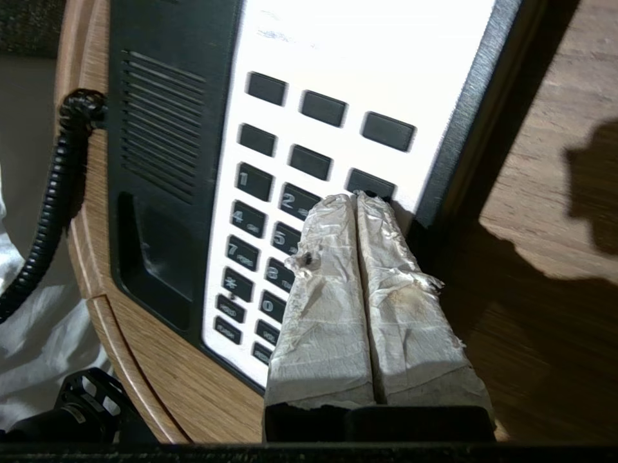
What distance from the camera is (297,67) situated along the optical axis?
119 millimetres

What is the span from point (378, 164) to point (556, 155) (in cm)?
6.3

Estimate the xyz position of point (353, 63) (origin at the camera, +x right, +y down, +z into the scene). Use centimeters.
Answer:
(1.2, -4.6, 11.3)

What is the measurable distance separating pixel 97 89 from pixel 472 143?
8.47 inches

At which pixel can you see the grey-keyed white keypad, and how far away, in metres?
(315, 161), 0.126 metres

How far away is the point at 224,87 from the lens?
0.436ft

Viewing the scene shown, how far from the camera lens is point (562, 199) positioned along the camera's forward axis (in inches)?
5.30

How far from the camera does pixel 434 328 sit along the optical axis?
0.259ft

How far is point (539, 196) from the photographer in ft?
0.452

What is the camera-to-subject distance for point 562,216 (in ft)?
0.444

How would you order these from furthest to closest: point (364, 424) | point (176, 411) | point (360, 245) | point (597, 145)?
point (176, 411) → point (597, 145) → point (360, 245) → point (364, 424)

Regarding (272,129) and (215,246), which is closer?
(272,129)

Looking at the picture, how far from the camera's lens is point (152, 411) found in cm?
26.5

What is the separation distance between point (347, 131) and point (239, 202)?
4.8cm

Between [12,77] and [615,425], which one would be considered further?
[12,77]

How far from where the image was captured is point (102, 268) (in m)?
0.265

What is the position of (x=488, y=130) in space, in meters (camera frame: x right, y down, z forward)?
(0.050, -0.028, 0.114)

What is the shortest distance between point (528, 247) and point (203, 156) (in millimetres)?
118
